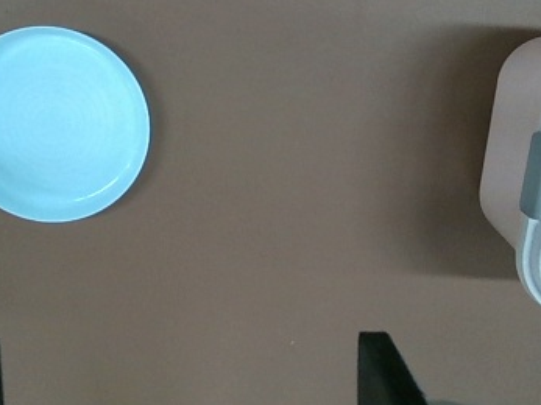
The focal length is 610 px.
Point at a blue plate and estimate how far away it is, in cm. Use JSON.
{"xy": [49, 120], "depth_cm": 56.8}
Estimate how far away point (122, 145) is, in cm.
57.4
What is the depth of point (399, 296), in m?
0.62
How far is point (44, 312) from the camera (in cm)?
61.4
